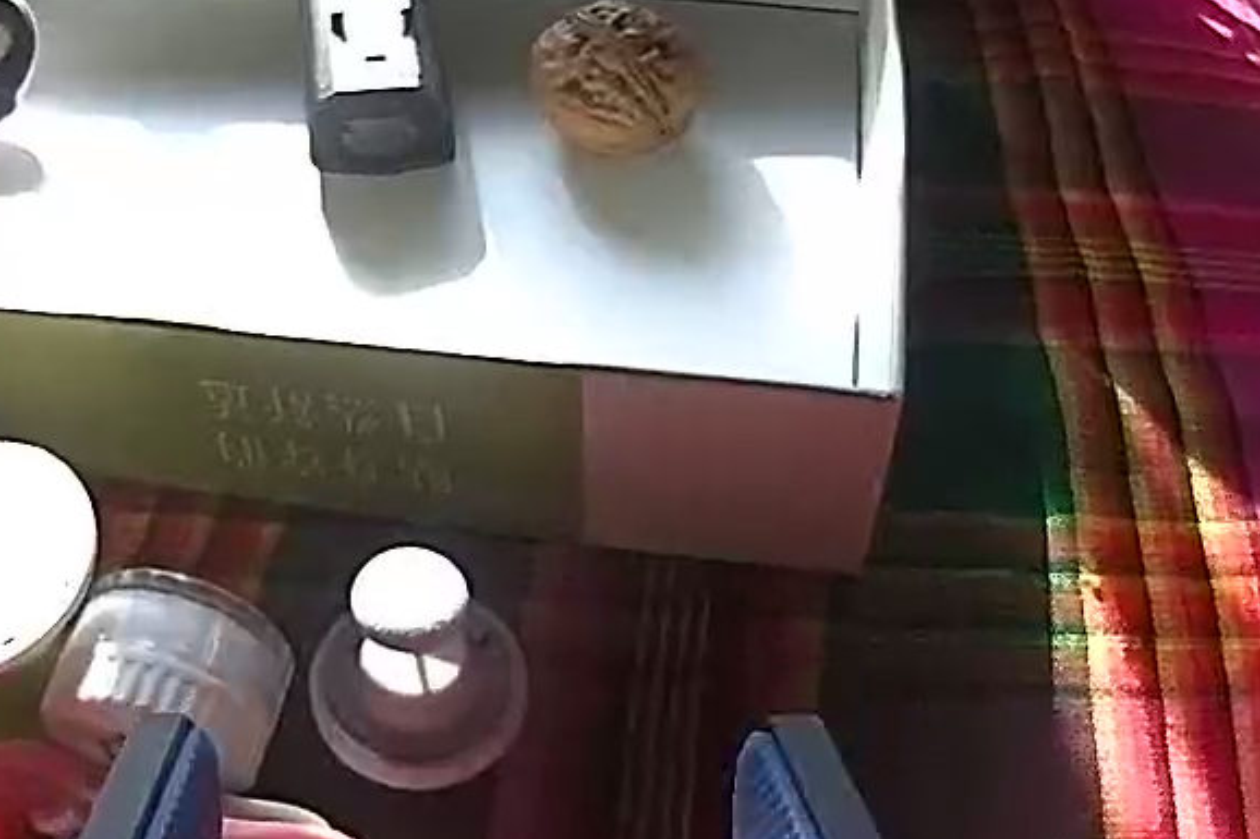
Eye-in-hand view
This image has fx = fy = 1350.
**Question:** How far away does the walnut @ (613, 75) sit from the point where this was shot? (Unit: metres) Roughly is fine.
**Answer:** Depth: 0.22 metres.

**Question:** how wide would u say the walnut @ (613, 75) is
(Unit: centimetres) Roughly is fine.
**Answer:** Something like 3 centimetres.

